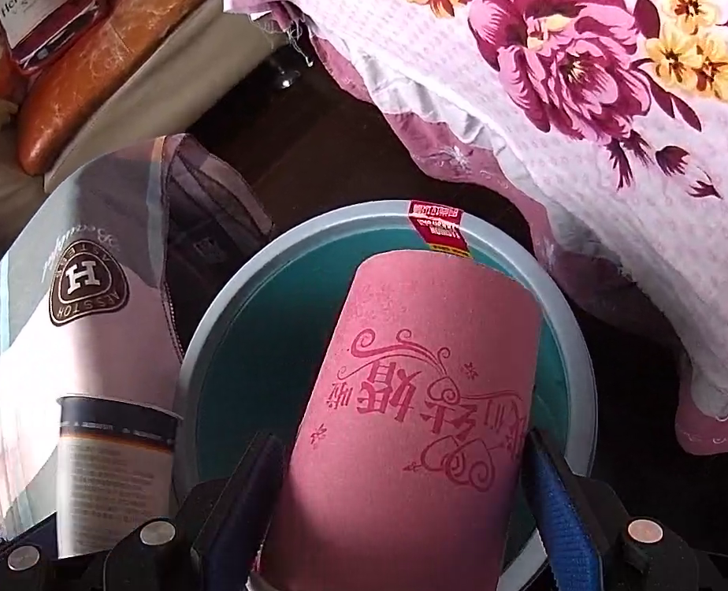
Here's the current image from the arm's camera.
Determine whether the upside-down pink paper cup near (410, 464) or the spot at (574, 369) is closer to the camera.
The upside-down pink paper cup near (410, 464).
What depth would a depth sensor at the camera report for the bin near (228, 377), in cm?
Approx. 29.8 centimetres.
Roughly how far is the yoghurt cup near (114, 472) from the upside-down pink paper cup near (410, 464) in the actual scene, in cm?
Approx. 19.7 centimetres.
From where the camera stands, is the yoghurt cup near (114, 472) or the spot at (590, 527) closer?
The spot at (590, 527).
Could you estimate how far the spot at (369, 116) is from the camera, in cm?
Approx. 97.3 centimetres.
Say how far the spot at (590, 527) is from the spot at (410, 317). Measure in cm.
Approx. 5.6 centimetres.
